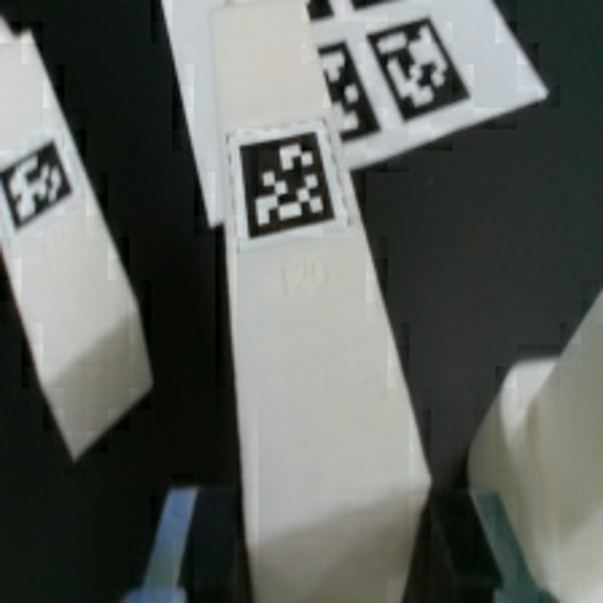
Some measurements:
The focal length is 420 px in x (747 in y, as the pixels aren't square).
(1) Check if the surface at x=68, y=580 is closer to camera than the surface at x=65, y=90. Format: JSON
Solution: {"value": true}
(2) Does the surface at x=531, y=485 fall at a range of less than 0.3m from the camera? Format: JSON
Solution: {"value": true}
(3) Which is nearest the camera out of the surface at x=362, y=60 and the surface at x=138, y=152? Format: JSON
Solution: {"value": "surface at x=138, y=152"}
